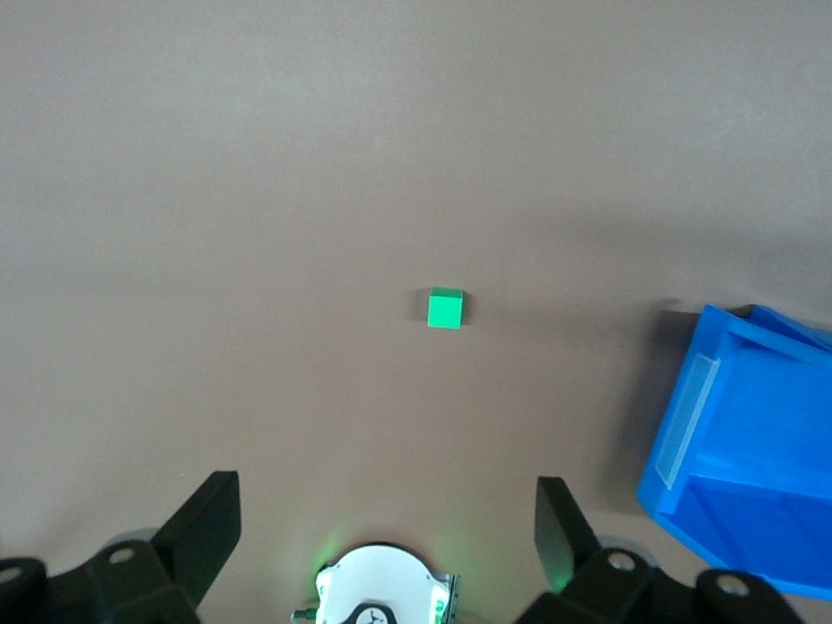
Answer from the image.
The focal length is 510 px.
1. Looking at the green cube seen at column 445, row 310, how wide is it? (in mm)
I'd say 36 mm.
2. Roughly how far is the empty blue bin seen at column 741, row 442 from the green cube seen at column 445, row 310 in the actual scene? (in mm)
Around 382 mm, point to point.
